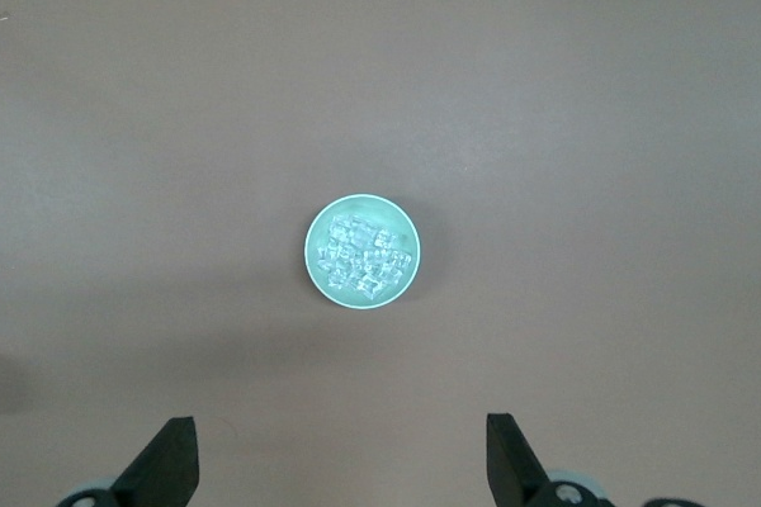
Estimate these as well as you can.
[request] Distance and direction, both horizontal and vertical, from the gripper's aim to the bowl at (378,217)?
[reply] 20 millimetres to the right, then 44 millimetres up
[request] I'd like the distance from the camera to the bowl.
[reply] 586 millimetres
